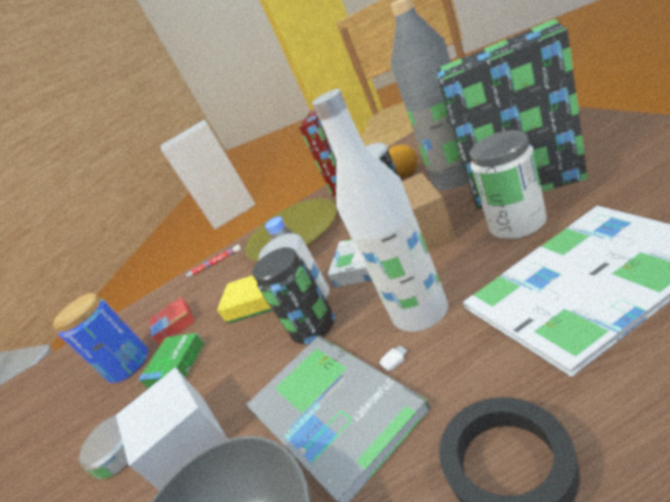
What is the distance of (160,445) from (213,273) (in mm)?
494

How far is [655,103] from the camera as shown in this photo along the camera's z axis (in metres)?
1.967

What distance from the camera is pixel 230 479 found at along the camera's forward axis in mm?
454

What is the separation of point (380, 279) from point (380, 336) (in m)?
0.096

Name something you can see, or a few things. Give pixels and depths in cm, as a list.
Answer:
- book (337,416): 48.6 cm
- bottle (425,93): 72.0 cm
- jar (293,295): 57.7 cm

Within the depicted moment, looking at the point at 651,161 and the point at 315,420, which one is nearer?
the point at 315,420

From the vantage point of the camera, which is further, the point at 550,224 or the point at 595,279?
the point at 550,224

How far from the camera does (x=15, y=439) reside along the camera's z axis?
29.36 inches

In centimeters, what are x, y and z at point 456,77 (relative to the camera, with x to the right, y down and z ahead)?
(16.2, -23.1, 61.3)

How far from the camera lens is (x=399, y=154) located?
888mm

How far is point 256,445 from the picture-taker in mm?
439

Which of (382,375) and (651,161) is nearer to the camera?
(382,375)

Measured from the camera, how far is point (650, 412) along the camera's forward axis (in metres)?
0.382

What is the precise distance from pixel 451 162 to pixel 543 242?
0.238 m

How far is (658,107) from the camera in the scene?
1.933m

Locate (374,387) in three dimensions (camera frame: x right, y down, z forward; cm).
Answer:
(4.5, 15.6, 49.8)

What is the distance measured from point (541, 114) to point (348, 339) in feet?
1.321

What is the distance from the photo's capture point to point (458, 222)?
719mm
